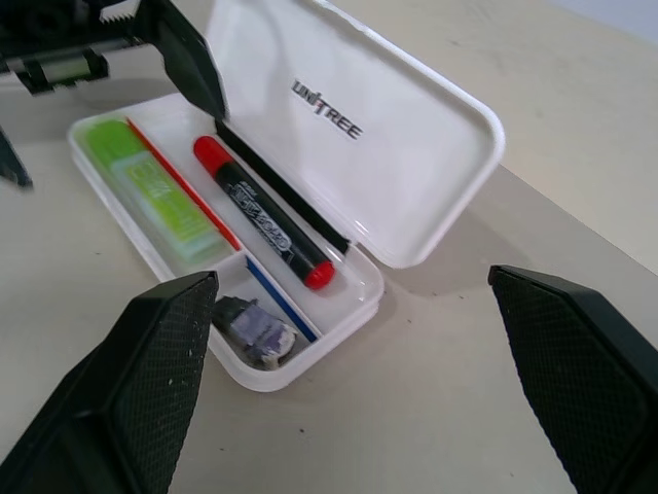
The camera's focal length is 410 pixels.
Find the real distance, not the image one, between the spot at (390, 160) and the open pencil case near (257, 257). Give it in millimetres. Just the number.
86

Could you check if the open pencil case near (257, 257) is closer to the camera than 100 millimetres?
Nope

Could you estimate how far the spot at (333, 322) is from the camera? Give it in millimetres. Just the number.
202

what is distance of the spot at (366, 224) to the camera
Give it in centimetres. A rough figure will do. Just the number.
22

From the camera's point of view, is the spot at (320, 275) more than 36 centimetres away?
Nope

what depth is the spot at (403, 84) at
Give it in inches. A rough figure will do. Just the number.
8

